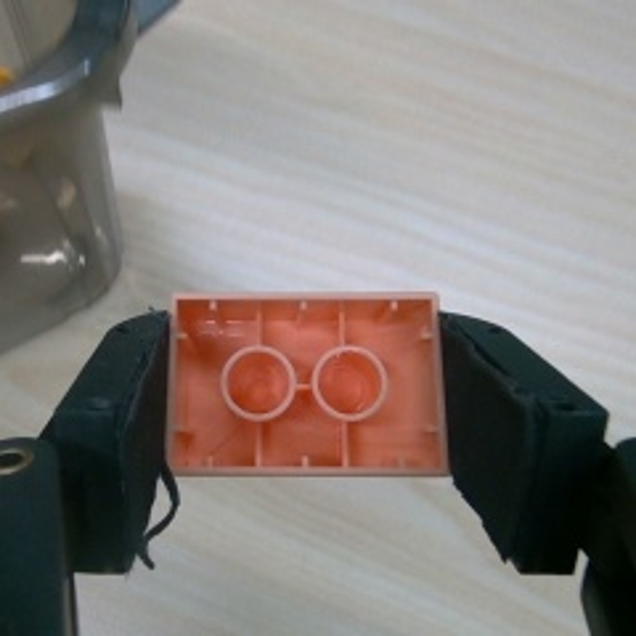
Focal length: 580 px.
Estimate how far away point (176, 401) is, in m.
0.09
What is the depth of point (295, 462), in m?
0.09
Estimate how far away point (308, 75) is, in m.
0.28
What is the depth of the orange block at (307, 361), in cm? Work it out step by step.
Physical size ≈ 2.8 cm
Edges: (307, 295), (307, 473)
Size in the image = 473 - 295 = 178 px
Depth = focal length · physical size / size in the image = 580 · 2.8 / 178 = 9.1 cm
